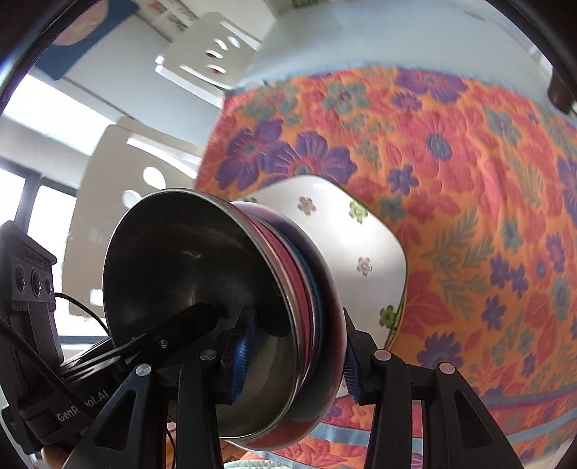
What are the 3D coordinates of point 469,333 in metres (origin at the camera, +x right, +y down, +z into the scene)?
(0.161, 0.071, 0.143)

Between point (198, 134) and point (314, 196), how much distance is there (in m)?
1.050

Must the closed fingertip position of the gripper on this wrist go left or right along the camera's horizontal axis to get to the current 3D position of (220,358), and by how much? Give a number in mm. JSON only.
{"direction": "left", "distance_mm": 27}

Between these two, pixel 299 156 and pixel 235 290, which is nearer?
pixel 235 290

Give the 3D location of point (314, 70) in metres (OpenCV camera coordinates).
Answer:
(0.040, -0.307, 0.274)

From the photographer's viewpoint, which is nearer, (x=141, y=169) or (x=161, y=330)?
(x=161, y=330)

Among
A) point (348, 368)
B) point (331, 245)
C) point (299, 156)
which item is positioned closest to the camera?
point (348, 368)

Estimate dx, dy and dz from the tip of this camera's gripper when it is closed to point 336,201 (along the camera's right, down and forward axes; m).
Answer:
(0.035, -0.079, 0.041)

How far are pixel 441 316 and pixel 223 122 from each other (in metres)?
0.402

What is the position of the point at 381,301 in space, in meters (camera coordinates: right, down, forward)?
(0.063, 0.033, 0.144)

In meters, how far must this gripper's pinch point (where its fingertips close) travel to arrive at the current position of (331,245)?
0.081

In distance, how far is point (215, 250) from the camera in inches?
4.78

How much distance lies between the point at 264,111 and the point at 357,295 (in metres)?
0.290

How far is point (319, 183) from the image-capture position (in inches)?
6.79

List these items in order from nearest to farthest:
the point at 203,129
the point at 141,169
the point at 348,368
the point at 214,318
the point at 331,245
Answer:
1. the point at 348,368
2. the point at 214,318
3. the point at 331,245
4. the point at 141,169
5. the point at 203,129

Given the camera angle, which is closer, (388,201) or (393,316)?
(393,316)

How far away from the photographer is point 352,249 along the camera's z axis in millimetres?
172

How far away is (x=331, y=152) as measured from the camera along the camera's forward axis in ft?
0.749

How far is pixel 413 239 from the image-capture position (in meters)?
0.181

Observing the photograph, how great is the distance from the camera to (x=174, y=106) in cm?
74.4

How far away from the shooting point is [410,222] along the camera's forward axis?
184 millimetres

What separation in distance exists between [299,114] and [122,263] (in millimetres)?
274

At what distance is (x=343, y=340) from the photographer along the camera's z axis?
83mm

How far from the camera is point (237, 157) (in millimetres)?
281

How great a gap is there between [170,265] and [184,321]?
0.037 meters

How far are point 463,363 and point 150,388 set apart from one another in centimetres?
22.9

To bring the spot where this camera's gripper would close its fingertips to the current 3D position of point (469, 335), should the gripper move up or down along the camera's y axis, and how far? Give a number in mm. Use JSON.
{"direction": "down", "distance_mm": 36}
